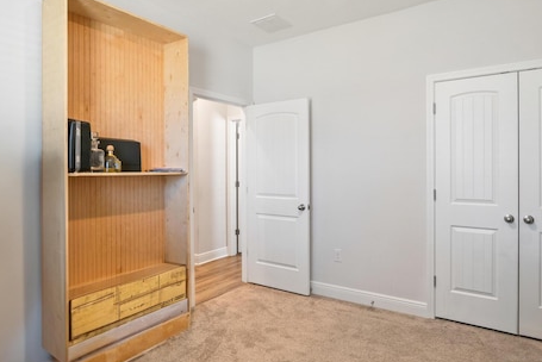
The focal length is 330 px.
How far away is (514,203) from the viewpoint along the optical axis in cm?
238

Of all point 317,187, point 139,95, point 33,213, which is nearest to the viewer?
point 33,213

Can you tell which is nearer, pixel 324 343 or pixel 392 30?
pixel 324 343

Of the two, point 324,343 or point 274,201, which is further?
point 274,201

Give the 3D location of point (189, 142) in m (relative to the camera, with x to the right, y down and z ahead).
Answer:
(-0.72, -0.36, 3.15)

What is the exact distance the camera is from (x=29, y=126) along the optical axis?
234 centimetres

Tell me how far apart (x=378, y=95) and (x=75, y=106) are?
8.14ft

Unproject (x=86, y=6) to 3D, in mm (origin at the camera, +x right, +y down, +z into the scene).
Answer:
(-1194, -1157, 2335)

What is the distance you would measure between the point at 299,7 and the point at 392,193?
1.93 m

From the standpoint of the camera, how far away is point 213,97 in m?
3.49

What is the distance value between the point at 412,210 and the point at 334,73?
5.27 ft

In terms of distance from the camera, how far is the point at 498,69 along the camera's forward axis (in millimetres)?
2409

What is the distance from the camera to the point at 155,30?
8.90 feet

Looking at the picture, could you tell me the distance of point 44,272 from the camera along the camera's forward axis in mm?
2358

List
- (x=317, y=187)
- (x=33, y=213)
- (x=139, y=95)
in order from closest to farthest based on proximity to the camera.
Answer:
(x=33, y=213)
(x=139, y=95)
(x=317, y=187)

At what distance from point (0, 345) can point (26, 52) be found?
1.82m

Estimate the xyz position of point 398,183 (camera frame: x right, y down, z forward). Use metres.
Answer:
(1.21, 0.03, 2.97)

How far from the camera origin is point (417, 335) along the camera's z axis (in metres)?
2.54

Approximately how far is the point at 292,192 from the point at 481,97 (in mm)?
2024

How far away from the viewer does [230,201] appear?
210 inches

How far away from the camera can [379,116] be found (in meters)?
3.07

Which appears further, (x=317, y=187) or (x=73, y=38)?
(x=317, y=187)

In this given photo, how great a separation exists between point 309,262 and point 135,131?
2.08m
